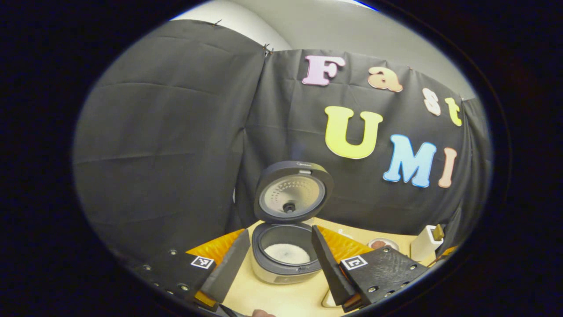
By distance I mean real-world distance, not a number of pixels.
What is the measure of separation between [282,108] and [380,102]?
670 mm

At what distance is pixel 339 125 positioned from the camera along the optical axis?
30.34 inches

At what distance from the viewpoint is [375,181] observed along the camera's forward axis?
2.302 ft

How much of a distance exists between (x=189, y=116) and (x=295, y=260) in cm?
91.5

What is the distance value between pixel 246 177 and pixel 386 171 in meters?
0.973

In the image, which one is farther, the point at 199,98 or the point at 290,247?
the point at 199,98

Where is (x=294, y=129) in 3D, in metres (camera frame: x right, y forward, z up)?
(0.073, 0.884, 0.239)

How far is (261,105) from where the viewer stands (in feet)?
3.128

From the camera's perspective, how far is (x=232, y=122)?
34.51 inches

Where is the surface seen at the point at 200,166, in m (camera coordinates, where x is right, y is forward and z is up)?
(-0.493, 0.738, -0.028)

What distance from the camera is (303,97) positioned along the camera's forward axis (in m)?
0.844

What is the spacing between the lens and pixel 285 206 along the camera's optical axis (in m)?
0.458

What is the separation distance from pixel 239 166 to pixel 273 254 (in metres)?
0.757

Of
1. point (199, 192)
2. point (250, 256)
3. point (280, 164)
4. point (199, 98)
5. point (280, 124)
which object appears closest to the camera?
point (280, 164)

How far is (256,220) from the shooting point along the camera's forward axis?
1056 mm

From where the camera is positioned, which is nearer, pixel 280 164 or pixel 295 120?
pixel 280 164

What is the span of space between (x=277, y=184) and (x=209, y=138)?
60.5 centimetres

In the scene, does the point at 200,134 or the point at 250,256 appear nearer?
the point at 250,256

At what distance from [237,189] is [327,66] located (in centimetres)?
130.3

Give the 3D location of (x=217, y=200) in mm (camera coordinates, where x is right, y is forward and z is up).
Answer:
(-457, 875, -309)

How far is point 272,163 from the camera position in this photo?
0.960 m

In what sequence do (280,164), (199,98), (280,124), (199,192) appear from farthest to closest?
(280,124) → (199,192) → (199,98) → (280,164)

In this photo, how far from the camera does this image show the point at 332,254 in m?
0.081
